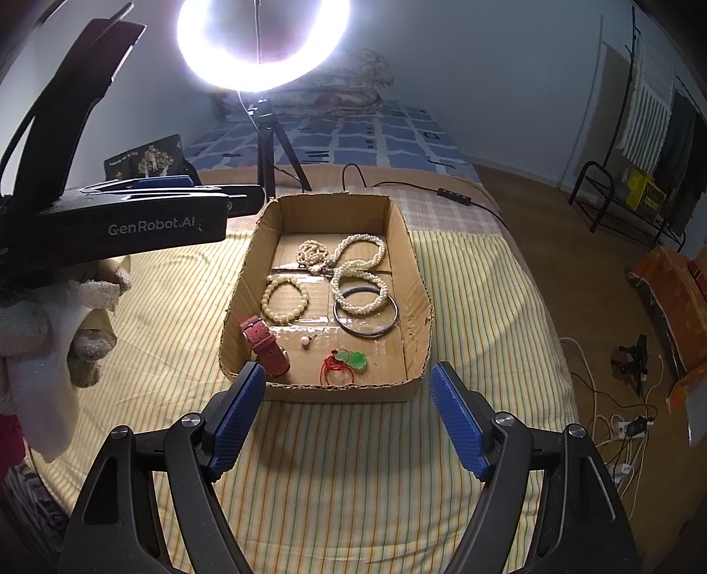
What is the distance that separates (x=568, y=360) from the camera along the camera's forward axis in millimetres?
608

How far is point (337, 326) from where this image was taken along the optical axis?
28.6cm

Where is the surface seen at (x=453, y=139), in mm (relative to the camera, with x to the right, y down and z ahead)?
(668, -970, 1426)

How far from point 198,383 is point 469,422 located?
0.856ft

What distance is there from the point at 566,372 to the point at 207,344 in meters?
0.45

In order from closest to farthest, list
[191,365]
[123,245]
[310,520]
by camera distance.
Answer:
[123,245]
[310,520]
[191,365]

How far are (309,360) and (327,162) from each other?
21.08 inches

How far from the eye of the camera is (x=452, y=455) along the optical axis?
0.662 ft

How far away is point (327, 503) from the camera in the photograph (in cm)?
17.5

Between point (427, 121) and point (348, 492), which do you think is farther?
point (427, 121)

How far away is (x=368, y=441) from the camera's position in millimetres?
215

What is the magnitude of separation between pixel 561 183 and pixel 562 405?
2.04 m

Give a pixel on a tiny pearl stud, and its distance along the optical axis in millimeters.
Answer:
(306,340), 267 millimeters

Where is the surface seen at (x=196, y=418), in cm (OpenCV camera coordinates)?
(-4.8, 4.0, 7.1)

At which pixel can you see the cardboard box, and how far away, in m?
[415, 283], 0.266 m

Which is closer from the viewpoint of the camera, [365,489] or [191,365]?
[365,489]

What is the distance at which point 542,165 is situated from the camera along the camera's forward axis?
1.39 meters

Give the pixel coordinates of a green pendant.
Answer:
[355, 360]

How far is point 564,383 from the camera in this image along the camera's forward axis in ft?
0.80

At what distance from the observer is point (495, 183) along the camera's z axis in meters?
1.33
